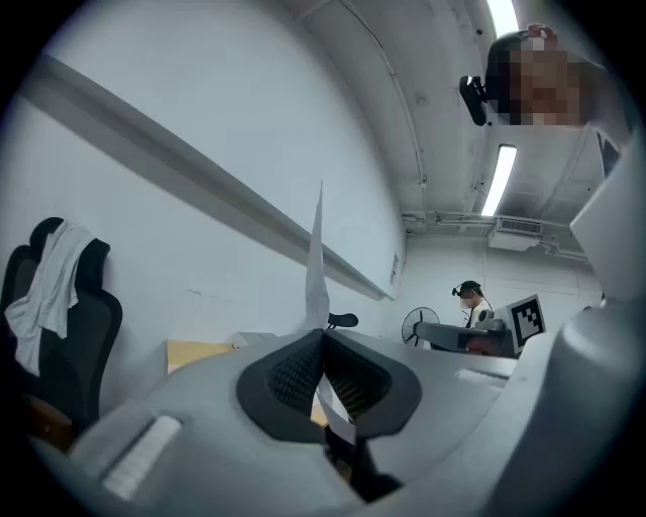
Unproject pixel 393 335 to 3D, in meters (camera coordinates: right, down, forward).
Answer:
(1.575, 1.775, 2.992)

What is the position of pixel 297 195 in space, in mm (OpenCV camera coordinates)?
(-139, -337, 802)

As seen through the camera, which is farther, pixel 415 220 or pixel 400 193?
pixel 415 220

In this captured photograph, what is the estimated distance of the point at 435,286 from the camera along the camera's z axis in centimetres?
298.8

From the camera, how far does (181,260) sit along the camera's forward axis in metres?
0.525

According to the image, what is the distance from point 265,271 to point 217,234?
34.7cm

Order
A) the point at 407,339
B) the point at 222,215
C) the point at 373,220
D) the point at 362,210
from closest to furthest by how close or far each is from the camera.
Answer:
1. the point at 222,215
2. the point at 362,210
3. the point at 373,220
4. the point at 407,339

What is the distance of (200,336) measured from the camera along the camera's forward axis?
0.592 m

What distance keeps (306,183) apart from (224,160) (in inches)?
18.36

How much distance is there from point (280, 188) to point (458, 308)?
389.3cm

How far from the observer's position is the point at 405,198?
106.08 inches

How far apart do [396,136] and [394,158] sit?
367 mm

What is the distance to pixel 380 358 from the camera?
65 mm

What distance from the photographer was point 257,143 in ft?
1.902

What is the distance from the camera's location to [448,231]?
324.3 centimetres

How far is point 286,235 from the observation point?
3.194 ft

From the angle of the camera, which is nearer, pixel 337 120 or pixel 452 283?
pixel 337 120

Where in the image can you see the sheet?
(318, 257)
